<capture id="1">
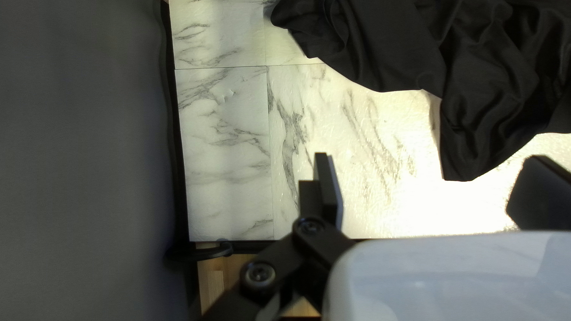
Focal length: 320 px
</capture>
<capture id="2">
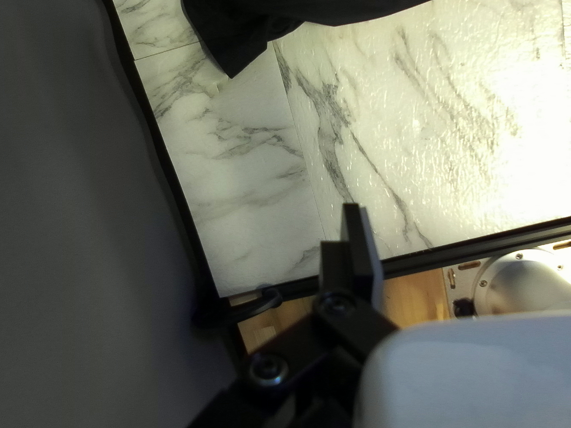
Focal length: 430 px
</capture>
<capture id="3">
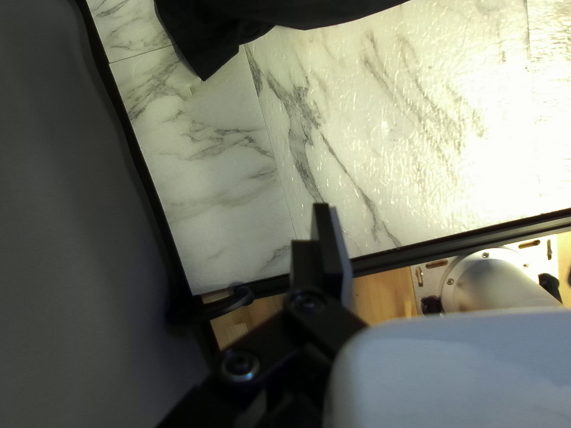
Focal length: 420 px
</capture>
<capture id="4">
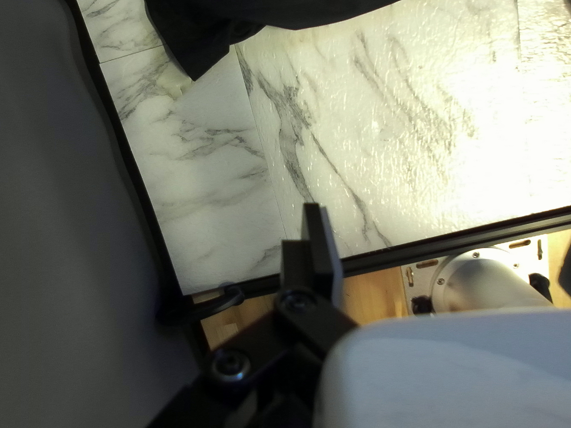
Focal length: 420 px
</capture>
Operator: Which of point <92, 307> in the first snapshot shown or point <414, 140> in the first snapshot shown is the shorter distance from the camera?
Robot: Point <92, 307> in the first snapshot shown sits closer.
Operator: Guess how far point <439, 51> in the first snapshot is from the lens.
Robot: Somewhere near 50.1 cm.
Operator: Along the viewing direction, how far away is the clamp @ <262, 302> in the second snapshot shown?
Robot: About 55.4 cm.
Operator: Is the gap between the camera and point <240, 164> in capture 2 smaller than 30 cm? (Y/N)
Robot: N
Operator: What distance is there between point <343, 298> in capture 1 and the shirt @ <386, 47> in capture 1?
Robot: About 52.0 cm, straight-line.
